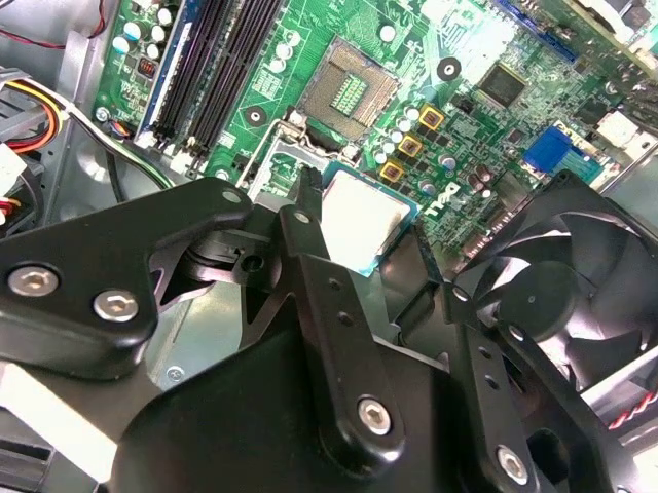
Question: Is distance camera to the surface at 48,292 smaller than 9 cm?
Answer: yes

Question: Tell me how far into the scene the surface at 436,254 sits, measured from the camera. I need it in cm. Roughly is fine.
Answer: That's 27 cm.

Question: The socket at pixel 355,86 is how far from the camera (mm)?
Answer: Estimated at 215 mm.

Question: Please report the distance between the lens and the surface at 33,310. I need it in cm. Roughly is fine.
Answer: Maybe 6 cm.

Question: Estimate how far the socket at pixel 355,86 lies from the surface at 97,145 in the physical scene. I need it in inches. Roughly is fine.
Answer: Approximately 6 in.

